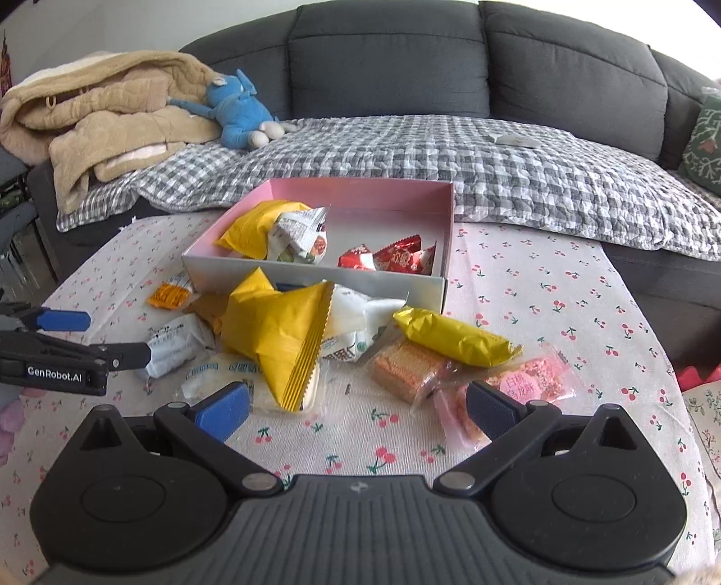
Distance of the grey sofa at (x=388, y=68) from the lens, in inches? 28.9 in
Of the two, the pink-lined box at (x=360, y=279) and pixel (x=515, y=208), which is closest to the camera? the pink-lined box at (x=360, y=279)
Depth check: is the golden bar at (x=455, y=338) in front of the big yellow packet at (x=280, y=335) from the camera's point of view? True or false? false
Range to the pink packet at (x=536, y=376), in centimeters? 18.6 cm
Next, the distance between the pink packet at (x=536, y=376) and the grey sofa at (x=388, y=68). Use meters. 0.876 m
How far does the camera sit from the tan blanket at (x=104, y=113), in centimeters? 60.9 cm
